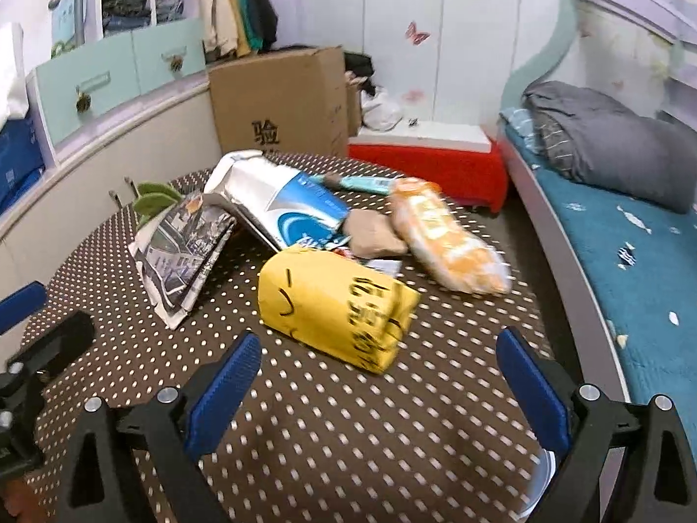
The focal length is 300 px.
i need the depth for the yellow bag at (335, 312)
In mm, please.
163 millimetres or so.
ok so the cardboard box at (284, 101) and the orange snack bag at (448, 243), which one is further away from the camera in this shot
The cardboard box is deeper.
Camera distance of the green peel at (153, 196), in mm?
Around 241 millimetres.
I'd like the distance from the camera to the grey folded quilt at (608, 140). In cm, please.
86.8 centimetres from the camera.
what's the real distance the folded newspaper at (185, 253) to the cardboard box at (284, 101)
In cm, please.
That's roughly 85.3 centimetres.
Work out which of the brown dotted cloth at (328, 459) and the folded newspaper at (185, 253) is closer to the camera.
The brown dotted cloth, I think.
